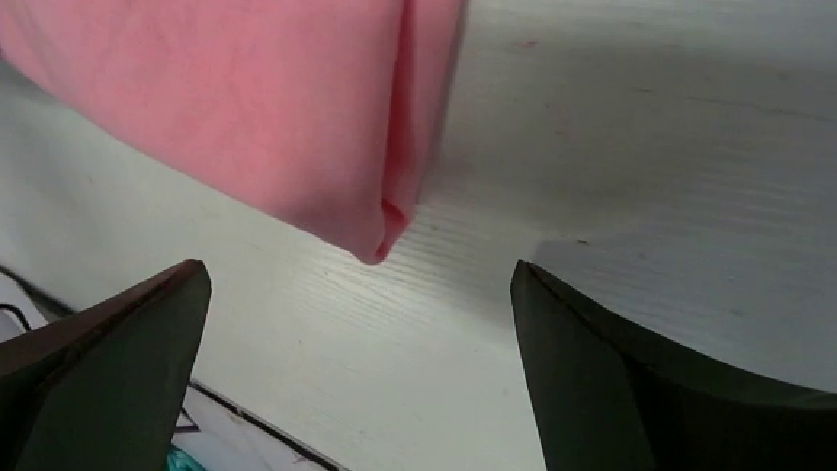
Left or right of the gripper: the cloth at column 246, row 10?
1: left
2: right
1
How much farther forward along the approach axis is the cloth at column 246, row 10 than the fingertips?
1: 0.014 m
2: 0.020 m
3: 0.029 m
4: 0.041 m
4
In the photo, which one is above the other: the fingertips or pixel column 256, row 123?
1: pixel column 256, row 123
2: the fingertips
1
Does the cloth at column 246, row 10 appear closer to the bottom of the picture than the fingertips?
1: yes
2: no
2
